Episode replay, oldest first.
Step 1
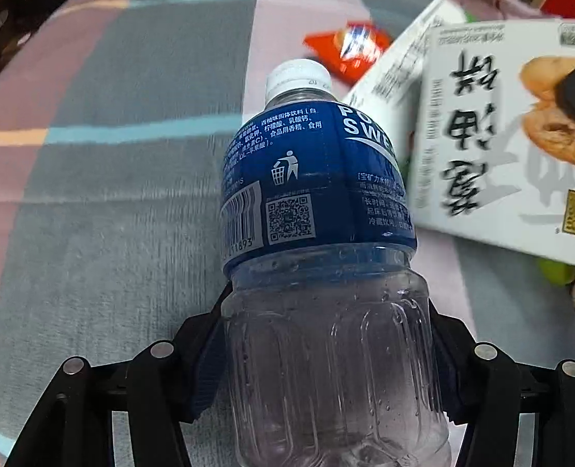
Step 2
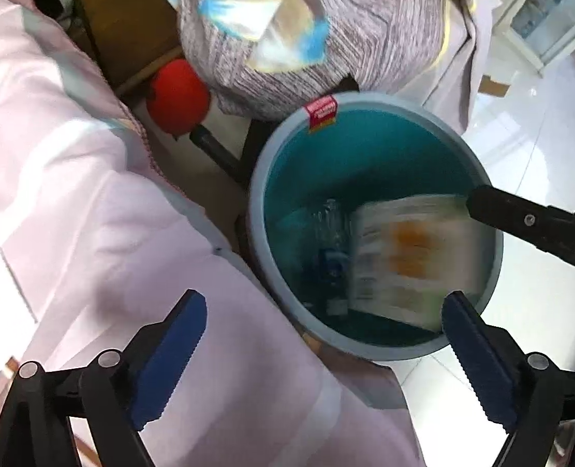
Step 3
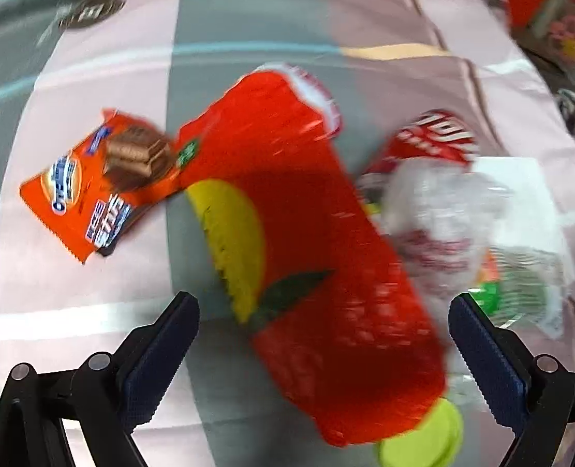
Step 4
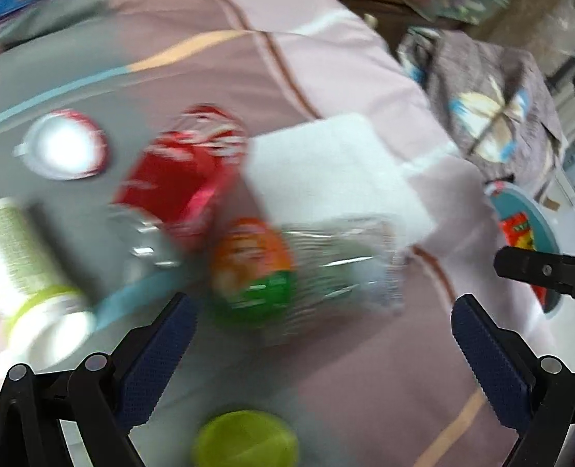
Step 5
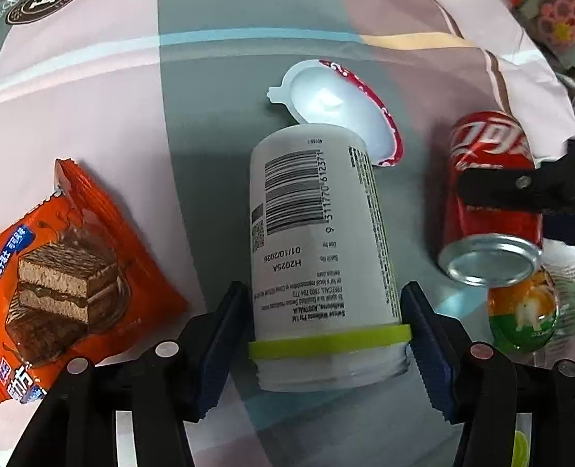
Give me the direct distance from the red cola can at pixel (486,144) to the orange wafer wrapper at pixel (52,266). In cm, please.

20.5cm

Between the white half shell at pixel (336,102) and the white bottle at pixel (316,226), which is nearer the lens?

The white bottle

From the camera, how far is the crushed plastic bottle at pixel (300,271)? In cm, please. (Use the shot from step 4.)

18.9cm

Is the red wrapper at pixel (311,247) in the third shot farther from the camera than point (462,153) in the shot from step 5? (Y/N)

N

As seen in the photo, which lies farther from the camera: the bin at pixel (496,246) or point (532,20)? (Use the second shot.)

Point (532,20)

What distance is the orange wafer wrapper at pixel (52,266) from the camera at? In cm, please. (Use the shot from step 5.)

8.3cm

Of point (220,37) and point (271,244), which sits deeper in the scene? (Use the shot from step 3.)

Point (220,37)

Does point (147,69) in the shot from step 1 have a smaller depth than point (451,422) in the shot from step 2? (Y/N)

Y

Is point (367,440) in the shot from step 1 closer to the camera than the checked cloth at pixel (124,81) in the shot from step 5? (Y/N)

Y

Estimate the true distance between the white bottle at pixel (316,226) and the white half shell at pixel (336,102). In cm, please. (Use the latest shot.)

9.4cm

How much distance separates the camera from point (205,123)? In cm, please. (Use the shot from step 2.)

70.3cm

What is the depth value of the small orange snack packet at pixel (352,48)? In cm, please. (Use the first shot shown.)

21.4cm

